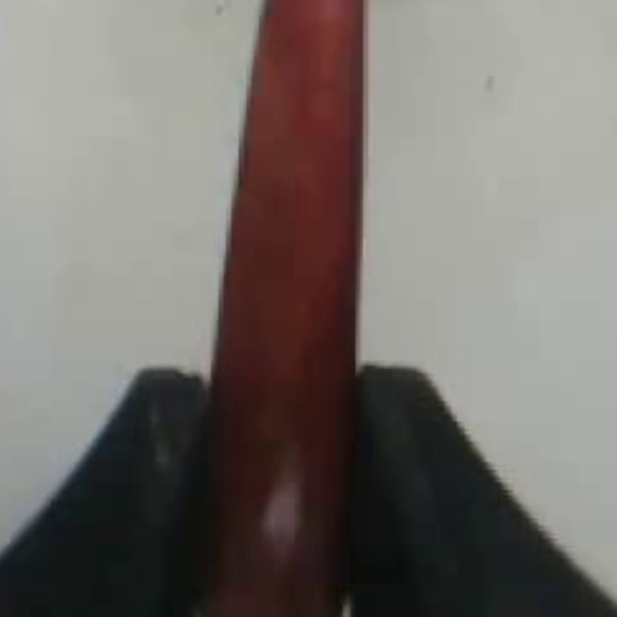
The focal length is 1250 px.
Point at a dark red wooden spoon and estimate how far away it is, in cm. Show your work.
Position in the image: (285, 341)
Edge pixels: (245, 126), (364, 135)
Size in pixels = √((364 - 245)² + (135 - 126)²) = 119 px
Actual size ≈ 1.1 cm
Depth = focal length × actual size / size in pixels = 1250 × 1.1 / 119 = 11.6 cm
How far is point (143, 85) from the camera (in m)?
0.264
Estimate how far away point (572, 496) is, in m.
0.376
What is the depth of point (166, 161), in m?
0.272
